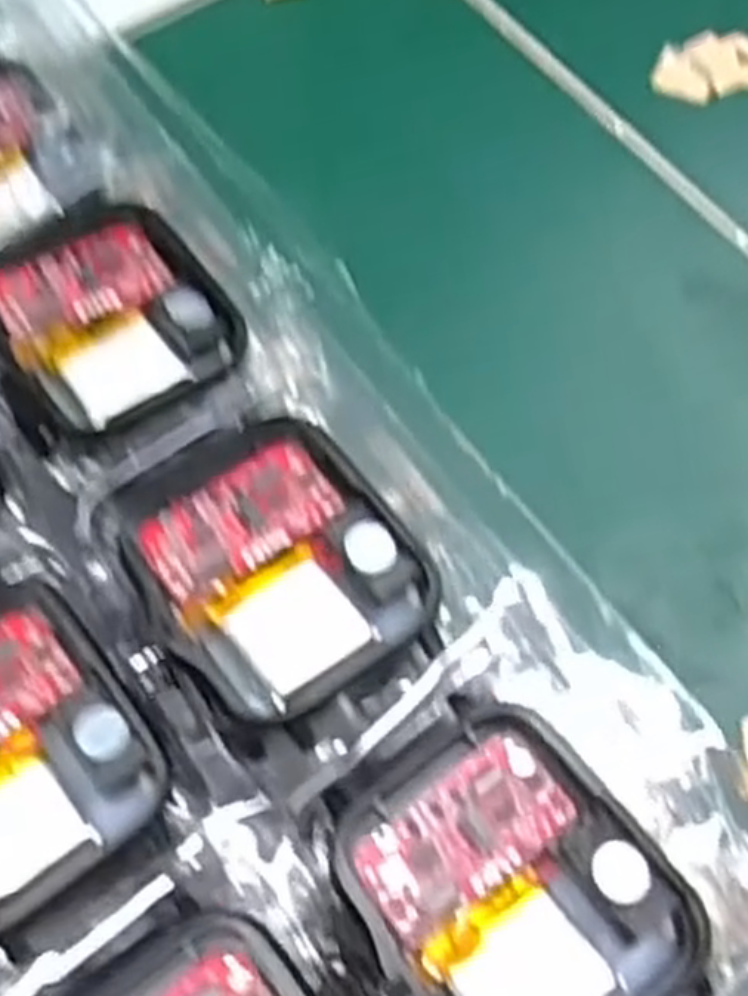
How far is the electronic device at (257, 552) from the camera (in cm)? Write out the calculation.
Opposite edges: (198, 440), (352, 686)
Actual span ≈ 4.4 cm
Apparent span = √((352 - 198)² + (686 - 440)²) = 290 px
Focal length ≈ 1180 px
Depth = focal length × actual span / apparent span = 1180 × 4.4 / 290 = 17.9 cm
